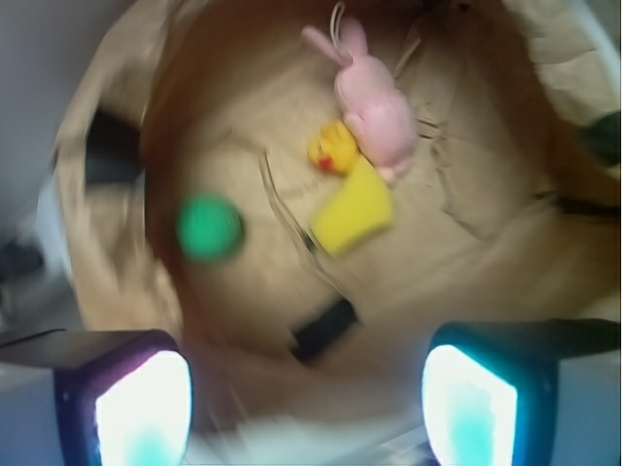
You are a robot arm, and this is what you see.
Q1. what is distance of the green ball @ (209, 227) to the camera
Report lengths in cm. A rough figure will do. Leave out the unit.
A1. 20

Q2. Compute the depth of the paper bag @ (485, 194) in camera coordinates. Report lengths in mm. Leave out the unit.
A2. 210

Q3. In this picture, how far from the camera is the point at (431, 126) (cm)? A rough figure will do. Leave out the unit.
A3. 21

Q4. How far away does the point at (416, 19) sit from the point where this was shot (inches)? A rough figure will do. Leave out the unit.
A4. 8

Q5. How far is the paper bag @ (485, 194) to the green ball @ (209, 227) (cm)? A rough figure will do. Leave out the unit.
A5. 18

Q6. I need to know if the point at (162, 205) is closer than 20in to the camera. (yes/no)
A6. Yes.

